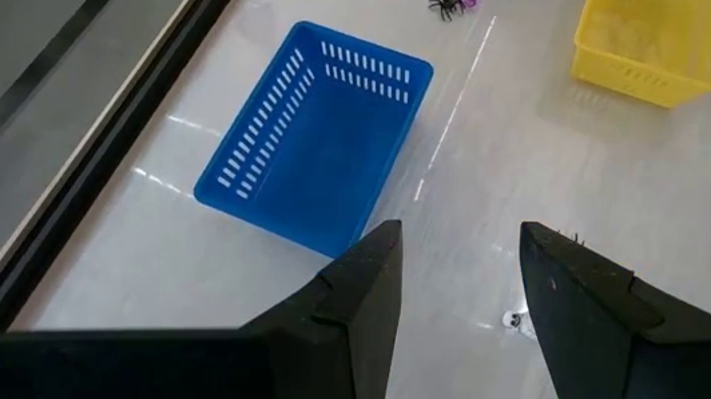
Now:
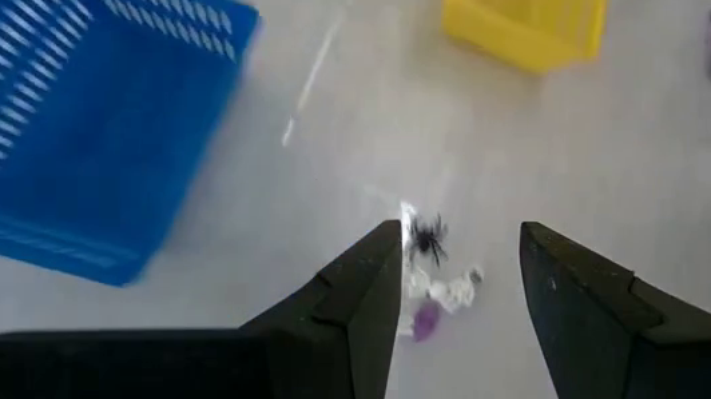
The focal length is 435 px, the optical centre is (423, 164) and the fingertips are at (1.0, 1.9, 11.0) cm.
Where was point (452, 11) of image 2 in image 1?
[583, 59]
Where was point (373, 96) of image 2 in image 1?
[514, 131]
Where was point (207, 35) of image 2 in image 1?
[392, 87]
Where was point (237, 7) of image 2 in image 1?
[419, 65]
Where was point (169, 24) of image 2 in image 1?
[365, 81]
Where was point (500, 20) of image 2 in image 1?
[628, 62]
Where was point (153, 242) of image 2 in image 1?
[346, 238]
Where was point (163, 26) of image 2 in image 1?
[360, 82]
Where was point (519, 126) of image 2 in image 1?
[650, 155]
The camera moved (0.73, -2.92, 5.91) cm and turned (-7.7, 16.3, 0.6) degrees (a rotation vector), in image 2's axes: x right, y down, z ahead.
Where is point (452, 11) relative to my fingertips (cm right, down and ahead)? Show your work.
Match in image 1: (583, 59)
Lens distortion: small
With the camera's turn undone = (583, 59) rotated by (7.7, -16.3, -0.6) degrees = (455, 2)
Disparity in y = 2 - 11 = -9 px, too small to triangulate
Estimated depth ≈ 28.5 cm
Right of the camera = (x - centre x) * depth / focal length = (452 - 423) * 28.5 / 435 = 1.9 cm
Down from the camera = (y - centre y) * depth / focal length = (11 - 164) * 28.5 / 435 = -10.0 cm
Offset = (right, down, depth) - fingertips = (1.9, -10.0, 28.5) - (1.0, 1.9, 11.0) = (0.9, -11.9, 17.5) cm
Would closing now pinch that exact spot? no
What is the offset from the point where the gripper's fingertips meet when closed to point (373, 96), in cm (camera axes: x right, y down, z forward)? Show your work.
Match in image 1: (514, 131)
Lens distortion: small
With the camera's turn undone = (514, 131) rotated by (7.7, -16.3, -0.6) degrees = (389, 72)
Disparity in y = 72 - 96 = -24 px
Pixels from centre = 72 - 164 = -92 px
Depth = (focal length * move down - pixels from centre * move ahead) / disparity = (435 * (-2.92) - (-92) * 5.91) / (-24) = (-1270.2 - (-543.72)) / (-24) = -726.48 / (-24) = 30.3 cm
Right of the camera = (x - centre x) * depth / focal length = (373 - 423) * 30.3 / 435 = -3.5 cm
Down from the camera = (y - centre y) * depth / focal length = (96 - 164) * 30.3 / 435 = -4.7 cm
Offset = (right, down, depth) - fingertips = (-3.5, -4.7, 30.3) - (1.0, 1.9, 11.0) = (-4.5, -6.6, 19.3) cm
Would closing now pinch that exact spot? no
